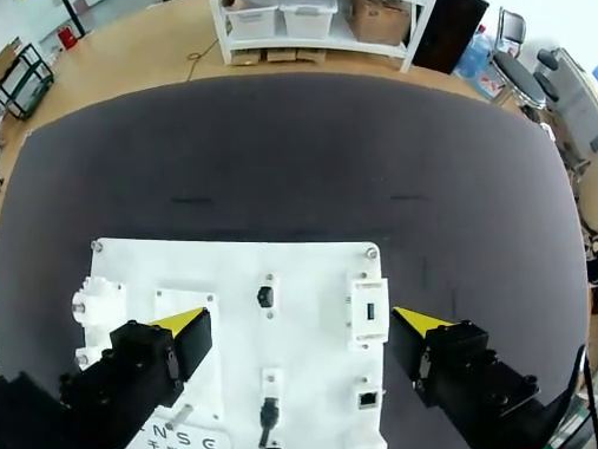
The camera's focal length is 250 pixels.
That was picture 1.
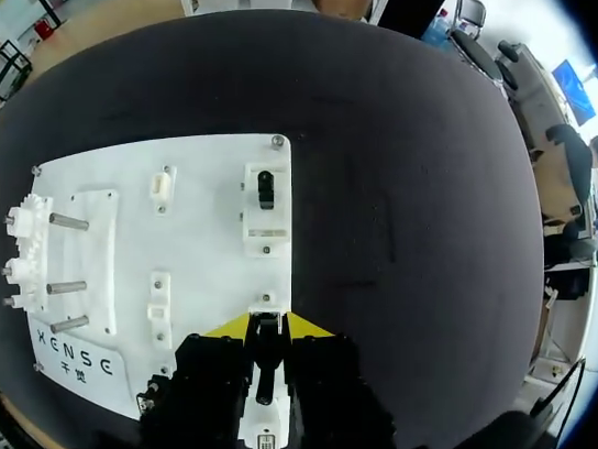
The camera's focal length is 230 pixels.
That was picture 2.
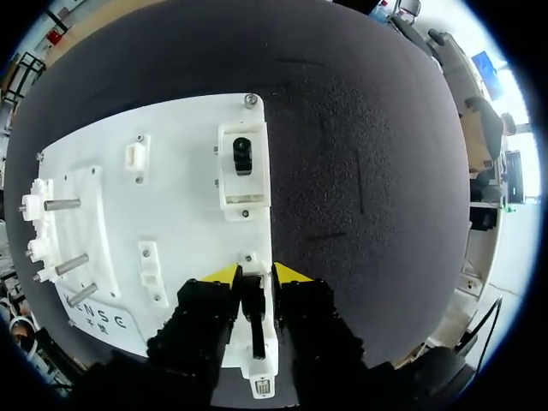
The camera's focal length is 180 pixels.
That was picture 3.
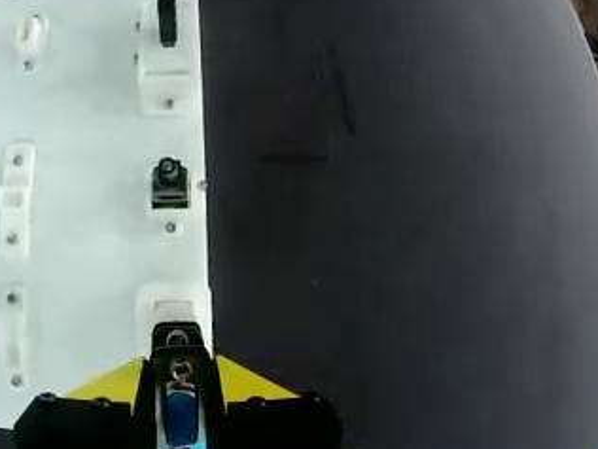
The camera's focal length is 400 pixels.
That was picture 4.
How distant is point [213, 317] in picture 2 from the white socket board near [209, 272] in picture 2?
Approximately 0.032 m.
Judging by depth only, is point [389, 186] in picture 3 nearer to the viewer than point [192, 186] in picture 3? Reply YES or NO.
NO
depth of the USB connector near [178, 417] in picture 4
About 0.092 m.
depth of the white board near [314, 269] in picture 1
Maybe 0.205 m.
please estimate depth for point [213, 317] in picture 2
0.144 m from the camera.
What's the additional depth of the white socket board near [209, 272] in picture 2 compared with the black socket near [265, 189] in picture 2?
Looks like 0.034 m.
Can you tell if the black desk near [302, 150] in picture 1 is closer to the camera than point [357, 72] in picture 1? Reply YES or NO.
YES
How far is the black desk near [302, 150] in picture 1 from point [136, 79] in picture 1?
I'd say 1.692 m.
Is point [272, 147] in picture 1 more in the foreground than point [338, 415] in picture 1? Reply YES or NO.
NO
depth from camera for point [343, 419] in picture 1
Estimated at 0.166 m.
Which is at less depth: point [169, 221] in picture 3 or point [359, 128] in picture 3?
I'd say point [169, 221] in picture 3.
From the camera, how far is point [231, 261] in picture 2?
0.152 m.
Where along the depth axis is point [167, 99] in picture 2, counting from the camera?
Depth: 0.171 m.
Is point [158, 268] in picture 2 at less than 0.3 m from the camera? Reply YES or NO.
YES
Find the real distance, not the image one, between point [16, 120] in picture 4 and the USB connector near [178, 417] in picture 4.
It comes to 0.169 m.
